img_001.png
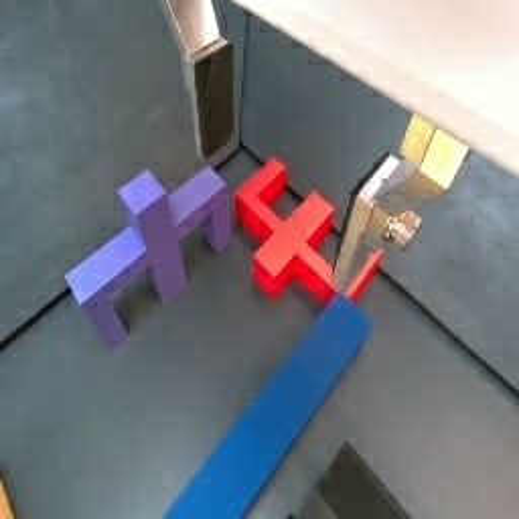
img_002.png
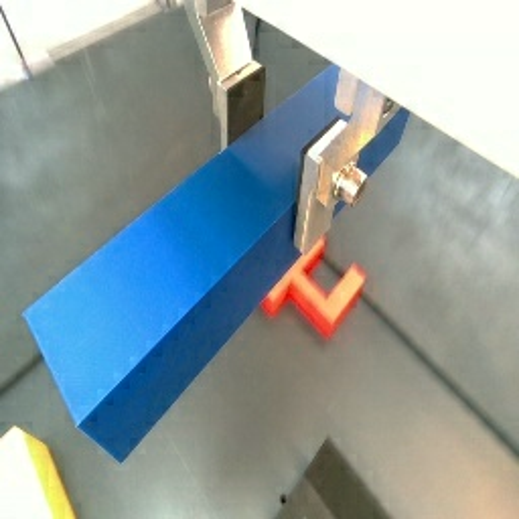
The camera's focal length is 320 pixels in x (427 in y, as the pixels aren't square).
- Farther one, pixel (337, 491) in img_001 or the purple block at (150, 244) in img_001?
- I think the purple block at (150, 244) in img_001.
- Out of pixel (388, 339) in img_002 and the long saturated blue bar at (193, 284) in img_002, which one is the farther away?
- Farther: pixel (388, 339) in img_002
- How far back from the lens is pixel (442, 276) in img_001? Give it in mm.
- I'd say 315 millimeters.
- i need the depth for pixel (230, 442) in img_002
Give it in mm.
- The camera is 335 millimeters from pixel (230, 442) in img_002.
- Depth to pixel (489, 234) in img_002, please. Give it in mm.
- Its depth is about 334 millimeters.
